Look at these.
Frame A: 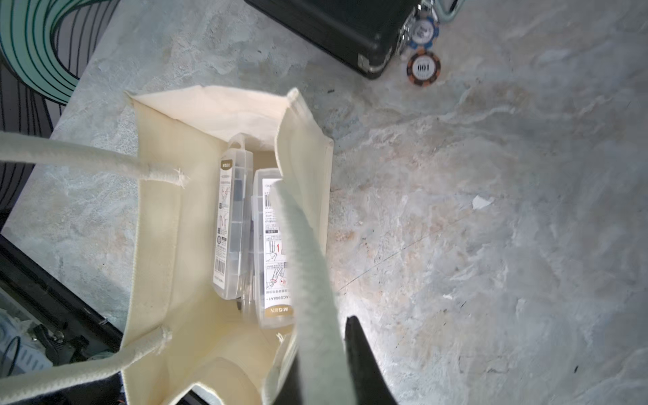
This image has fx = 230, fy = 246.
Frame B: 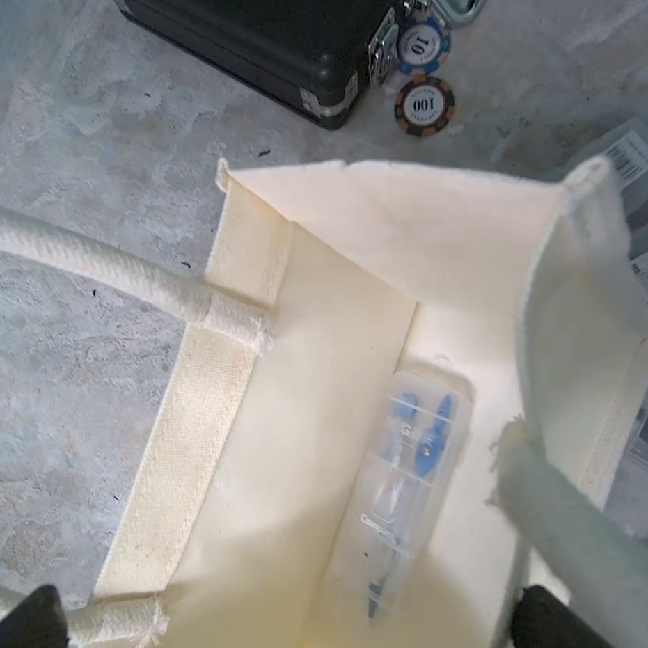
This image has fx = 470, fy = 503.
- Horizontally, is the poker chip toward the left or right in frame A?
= right
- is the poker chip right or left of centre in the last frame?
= right
